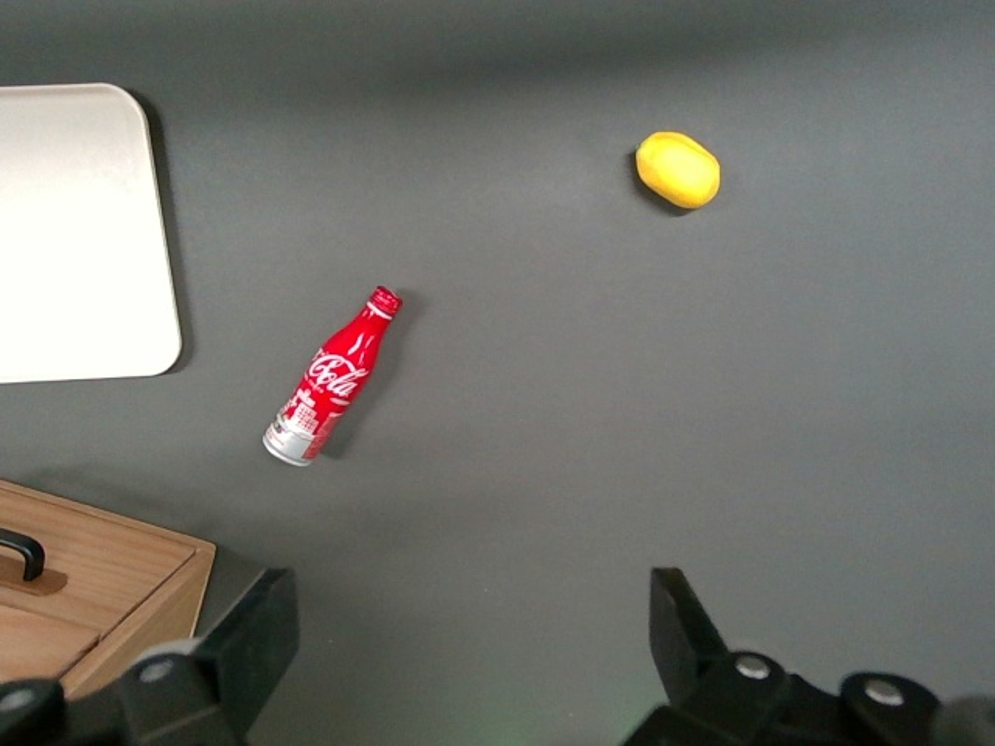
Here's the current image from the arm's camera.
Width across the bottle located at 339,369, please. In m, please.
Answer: That'd be about 0.050 m.
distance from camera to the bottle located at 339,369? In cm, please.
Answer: Close to 54.1 cm.
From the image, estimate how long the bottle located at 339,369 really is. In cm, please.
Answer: About 18.8 cm.
